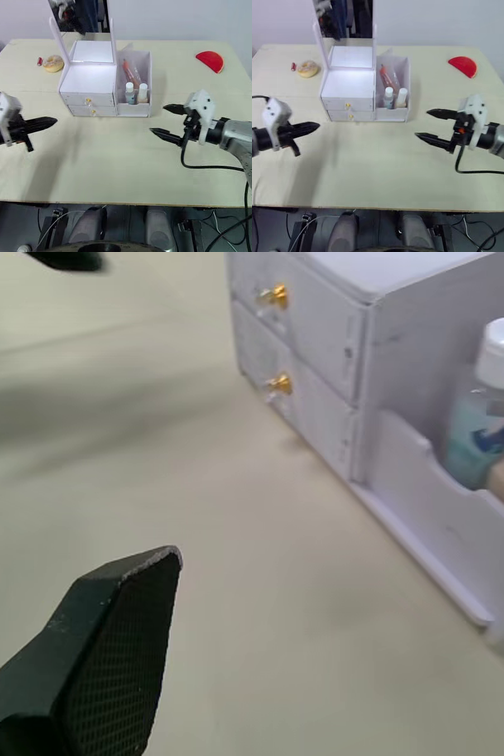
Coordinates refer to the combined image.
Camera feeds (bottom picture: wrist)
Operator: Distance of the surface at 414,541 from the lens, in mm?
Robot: Depth: 249 mm.
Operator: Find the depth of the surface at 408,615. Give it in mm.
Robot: Depth: 233 mm.
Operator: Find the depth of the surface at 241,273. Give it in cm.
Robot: Maybe 30.6 cm.
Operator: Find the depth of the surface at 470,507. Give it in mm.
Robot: 204 mm.
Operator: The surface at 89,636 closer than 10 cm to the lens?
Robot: yes
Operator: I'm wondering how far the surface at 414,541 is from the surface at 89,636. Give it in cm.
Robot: Estimated: 21.2 cm.
